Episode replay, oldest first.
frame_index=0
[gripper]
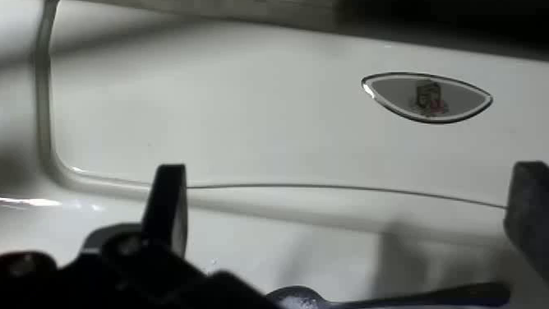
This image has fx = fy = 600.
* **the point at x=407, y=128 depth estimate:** 440 millimetres
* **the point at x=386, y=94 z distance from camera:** 445 millimetres
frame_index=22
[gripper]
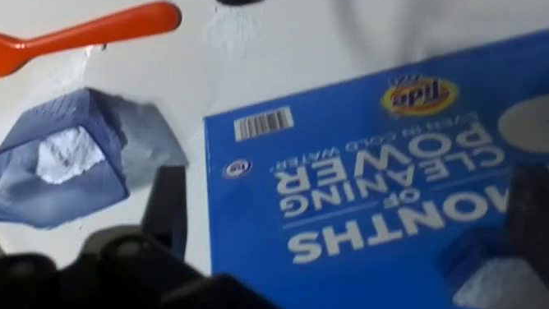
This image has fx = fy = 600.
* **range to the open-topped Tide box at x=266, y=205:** 344 millimetres
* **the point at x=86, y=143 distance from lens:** 375 millimetres
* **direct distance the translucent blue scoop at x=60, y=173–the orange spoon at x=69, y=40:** 88 millimetres
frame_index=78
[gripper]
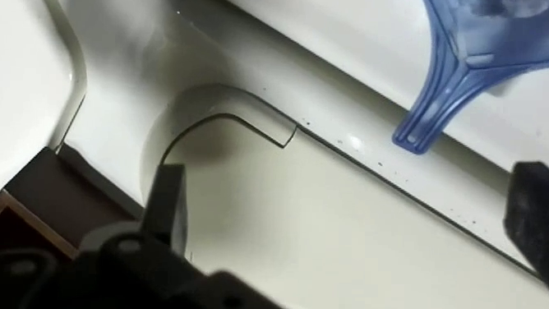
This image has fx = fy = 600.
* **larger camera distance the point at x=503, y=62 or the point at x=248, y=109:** the point at x=248, y=109
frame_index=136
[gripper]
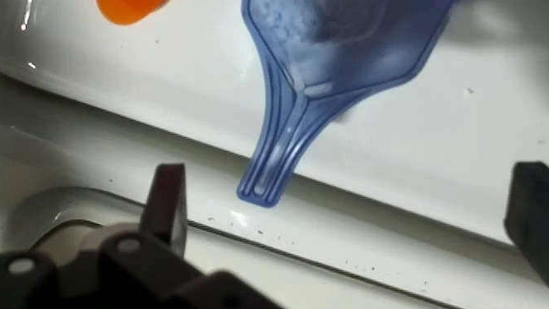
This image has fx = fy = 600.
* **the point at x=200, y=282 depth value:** 98 millimetres
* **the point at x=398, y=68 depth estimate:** 216 millimetres
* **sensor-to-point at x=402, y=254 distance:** 330 millimetres
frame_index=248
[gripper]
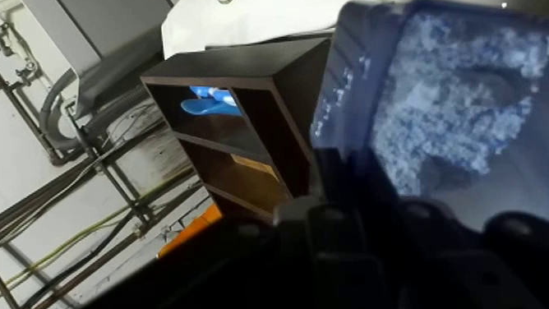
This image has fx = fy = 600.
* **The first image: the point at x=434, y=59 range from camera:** 455 millimetres
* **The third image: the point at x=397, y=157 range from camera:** 348 millimetres
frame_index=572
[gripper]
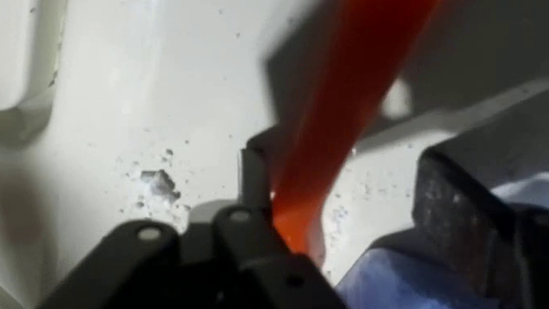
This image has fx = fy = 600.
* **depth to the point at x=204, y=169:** 176 millimetres
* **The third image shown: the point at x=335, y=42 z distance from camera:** 318 millimetres
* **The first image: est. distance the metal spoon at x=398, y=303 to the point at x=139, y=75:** 242 millimetres
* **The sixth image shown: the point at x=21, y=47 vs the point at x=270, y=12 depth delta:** 28 millimetres
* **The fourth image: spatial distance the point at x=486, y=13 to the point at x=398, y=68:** 82 millimetres
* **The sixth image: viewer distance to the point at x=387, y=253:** 189 millimetres
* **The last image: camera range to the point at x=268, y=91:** 159 millimetres
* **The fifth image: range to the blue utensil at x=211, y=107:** 571 millimetres
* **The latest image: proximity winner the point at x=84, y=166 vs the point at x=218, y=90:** the point at x=218, y=90
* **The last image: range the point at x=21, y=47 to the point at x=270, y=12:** 79 millimetres
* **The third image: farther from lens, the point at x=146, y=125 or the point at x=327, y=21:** the point at x=146, y=125
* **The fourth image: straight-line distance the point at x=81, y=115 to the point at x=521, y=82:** 207 millimetres
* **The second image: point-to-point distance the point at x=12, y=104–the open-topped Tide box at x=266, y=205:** 202 millimetres
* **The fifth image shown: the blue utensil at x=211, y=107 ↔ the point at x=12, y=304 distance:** 2157 millimetres
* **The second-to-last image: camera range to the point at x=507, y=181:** 158 millimetres
